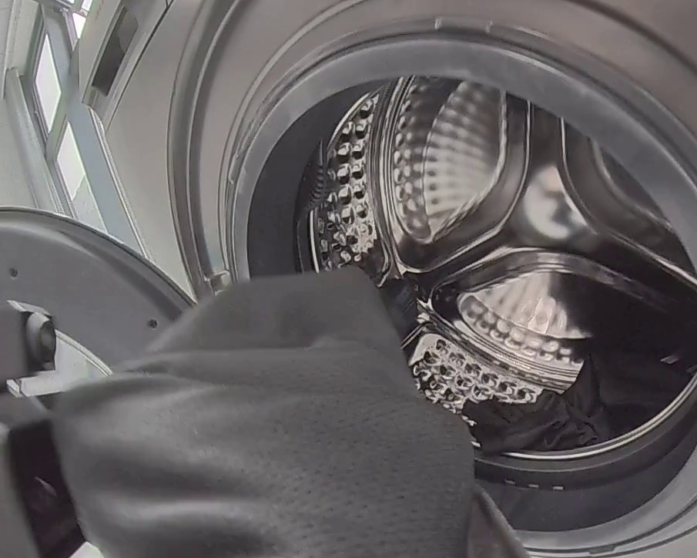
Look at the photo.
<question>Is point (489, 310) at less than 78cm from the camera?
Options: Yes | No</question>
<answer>Yes</answer>
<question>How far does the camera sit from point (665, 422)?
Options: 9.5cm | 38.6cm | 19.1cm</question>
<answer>19.1cm</answer>
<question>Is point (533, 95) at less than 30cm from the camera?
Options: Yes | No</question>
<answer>Yes</answer>
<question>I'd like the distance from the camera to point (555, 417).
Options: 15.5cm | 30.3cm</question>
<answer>30.3cm</answer>
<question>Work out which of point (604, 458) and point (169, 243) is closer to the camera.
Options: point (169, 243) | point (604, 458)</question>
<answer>point (604, 458)</answer>
